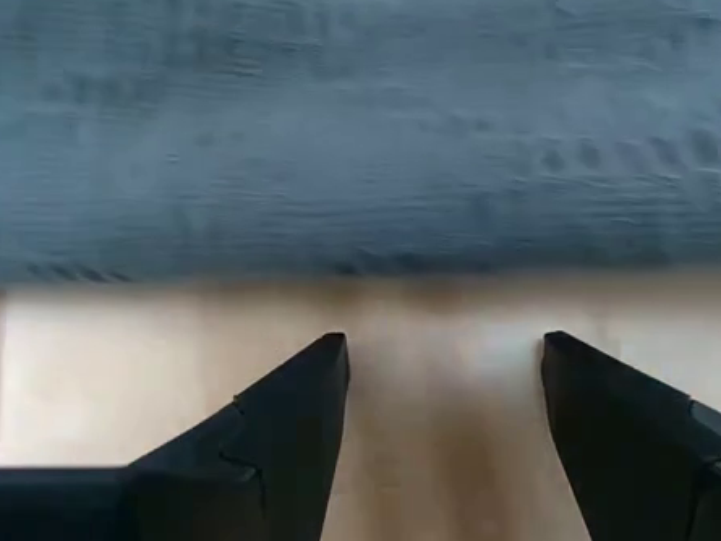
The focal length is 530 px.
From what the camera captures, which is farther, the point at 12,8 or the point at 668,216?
the point at 12,8

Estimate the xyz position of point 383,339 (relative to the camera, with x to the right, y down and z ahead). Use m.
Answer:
(0.005, 0.014, 0.111)

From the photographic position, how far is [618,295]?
10.6cm

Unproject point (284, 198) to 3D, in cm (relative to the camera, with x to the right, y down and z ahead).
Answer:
(-1.6, -1.5, 11.2)

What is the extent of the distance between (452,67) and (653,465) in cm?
9.3

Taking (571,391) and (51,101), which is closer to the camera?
(571,391)

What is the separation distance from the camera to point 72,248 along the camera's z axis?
11.6cm

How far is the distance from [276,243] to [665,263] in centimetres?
8.0

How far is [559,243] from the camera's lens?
0.336ft

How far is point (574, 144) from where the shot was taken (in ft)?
0.35

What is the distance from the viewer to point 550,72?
0.381ft

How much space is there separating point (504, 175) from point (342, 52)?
0.166ft

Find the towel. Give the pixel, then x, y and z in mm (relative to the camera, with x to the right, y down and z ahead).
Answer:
[401, 122], at (9, -33, 117)

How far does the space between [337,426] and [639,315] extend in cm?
6.6

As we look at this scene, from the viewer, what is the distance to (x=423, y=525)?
0.10 metres

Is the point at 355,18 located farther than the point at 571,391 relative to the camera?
Yes

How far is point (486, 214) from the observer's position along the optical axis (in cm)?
10.5

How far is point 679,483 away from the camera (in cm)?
6.0
